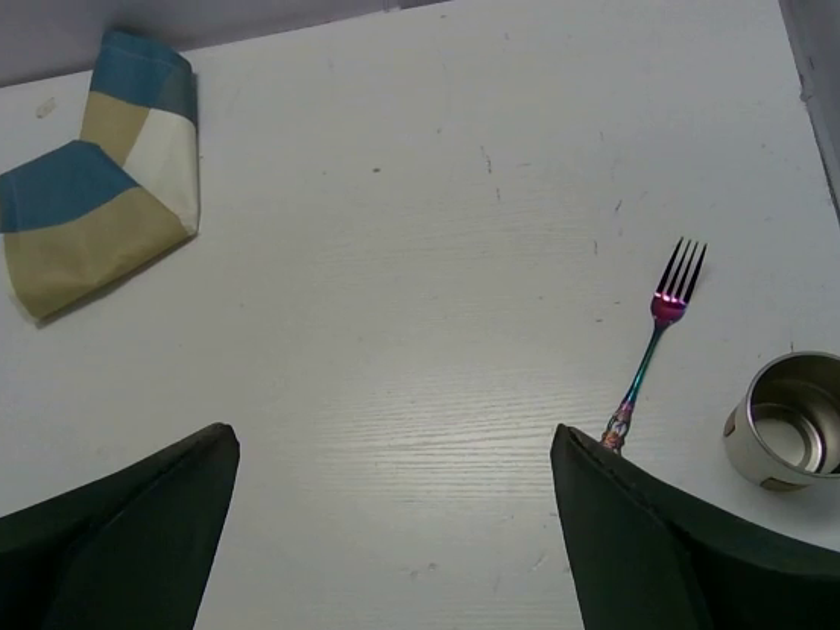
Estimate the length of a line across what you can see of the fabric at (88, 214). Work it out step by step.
True size ≈ 31.4 cm
Opposite edges: (21, 302), (193, 78)
Apparent size = √((193 − 21)² + (302 − 78)²) = 282 px
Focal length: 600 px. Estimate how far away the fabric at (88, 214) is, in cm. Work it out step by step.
Distance from the camera = focal length × true size ÷ apparent size = 600 × 31.4 ÷ 282 = 66.8 cm
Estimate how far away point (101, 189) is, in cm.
62.3
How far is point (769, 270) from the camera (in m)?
0.463
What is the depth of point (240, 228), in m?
0.595
